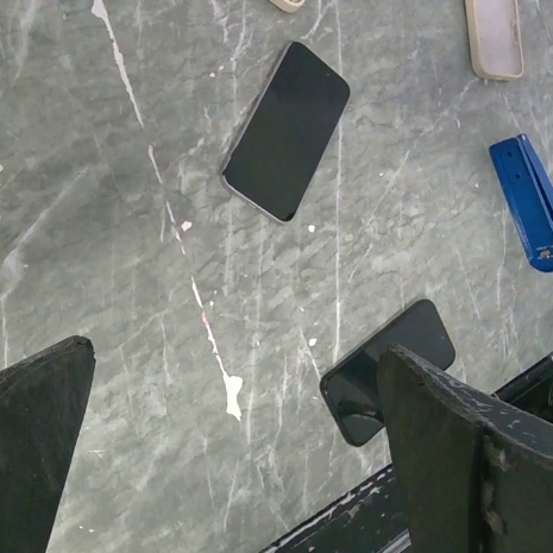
To pick up the phone at (278, 151), how wide is it across?
A: 70 millimetres
B: 42 millimetres
C: 25 millimetres
D: 15 millimetres
A: 70 millimetres

Work out how far the beige case at (502, 26) is from the camera's viewpoint.
A: 1785 millimetres
B: 581 millimetres
C: 1018 millimetres
B: 581 millimetres

